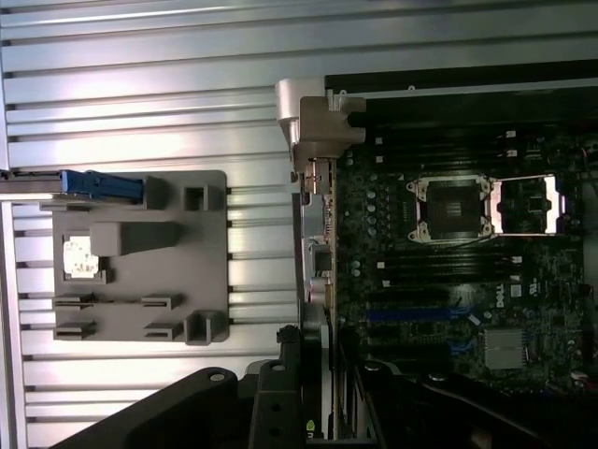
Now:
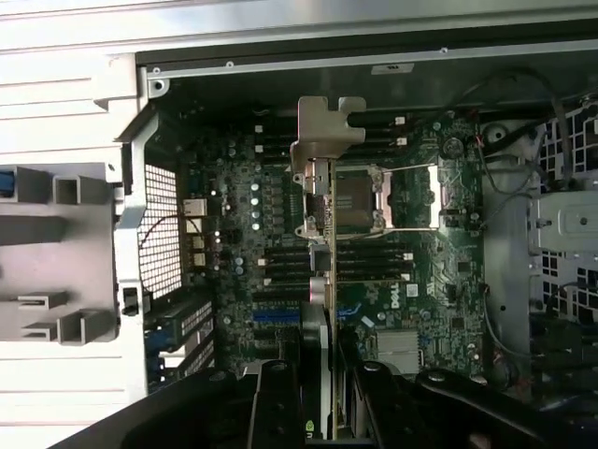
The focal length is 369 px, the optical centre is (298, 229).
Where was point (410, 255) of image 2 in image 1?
[519, 258]
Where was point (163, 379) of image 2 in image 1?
hidden
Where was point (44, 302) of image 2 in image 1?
[166, 304]
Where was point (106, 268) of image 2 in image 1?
[217, 272]
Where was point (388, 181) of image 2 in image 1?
[498, 189]
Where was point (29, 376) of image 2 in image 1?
[142, 374]
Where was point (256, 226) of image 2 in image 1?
[373, 232]
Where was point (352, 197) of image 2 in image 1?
[460, 204]
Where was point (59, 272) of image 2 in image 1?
[174, 275]
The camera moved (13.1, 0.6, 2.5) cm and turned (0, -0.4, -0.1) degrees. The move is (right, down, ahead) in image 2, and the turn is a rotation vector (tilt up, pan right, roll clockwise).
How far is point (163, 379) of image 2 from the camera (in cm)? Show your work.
Same point in image 1: hidden, so can't triangulate
Depth by eye: about 29.1 cm
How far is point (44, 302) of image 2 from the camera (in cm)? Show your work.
Same point in image 1: (166, 304)
Lens distortion: small
Without the rotation = (166, 304) rotated by (0, 0.4, 0.1) degrees = (169, 304)
Disparity in x = 169 - 44 = 125 px
Pixels from centre = 169 - 298 = -129 px
Depth = (focal length * move right - pixels from centre * move ahead) / disparity = (369 * 13.1 - (-129) * 2.5) / 125 = (4833.9 - (-322.5)) / 125 = 5156.4 / 125 = 41.3 cm
